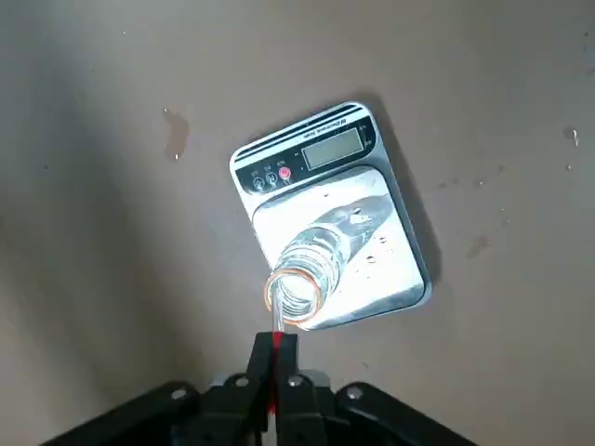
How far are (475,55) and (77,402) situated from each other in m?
0.676

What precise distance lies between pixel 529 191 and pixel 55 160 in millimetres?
516

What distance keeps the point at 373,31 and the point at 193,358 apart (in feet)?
1.387

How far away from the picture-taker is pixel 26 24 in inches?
15.55

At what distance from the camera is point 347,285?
1.152ft

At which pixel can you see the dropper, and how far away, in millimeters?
(277, 308), 222 millimeters

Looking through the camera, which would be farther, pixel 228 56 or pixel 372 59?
pixel 228 56

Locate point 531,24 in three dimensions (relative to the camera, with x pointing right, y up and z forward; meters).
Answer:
(0.187, 0.161, 0.287)

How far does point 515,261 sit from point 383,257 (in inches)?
4.96

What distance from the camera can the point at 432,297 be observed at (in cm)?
36.5

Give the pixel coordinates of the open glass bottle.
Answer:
(310, 265)

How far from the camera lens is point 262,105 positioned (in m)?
0.355

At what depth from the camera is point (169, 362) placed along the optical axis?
472 millimetres

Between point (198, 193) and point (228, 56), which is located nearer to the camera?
point (228, 56)

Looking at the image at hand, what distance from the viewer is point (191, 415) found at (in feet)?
0.309

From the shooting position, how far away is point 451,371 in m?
0.381

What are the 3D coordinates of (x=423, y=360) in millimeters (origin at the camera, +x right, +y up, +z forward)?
(134, -146, 386)

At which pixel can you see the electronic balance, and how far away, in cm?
(372, 282), 34.4 cm

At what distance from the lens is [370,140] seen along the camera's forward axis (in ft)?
1.051

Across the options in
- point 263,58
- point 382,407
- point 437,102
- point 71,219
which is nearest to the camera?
point 382,407
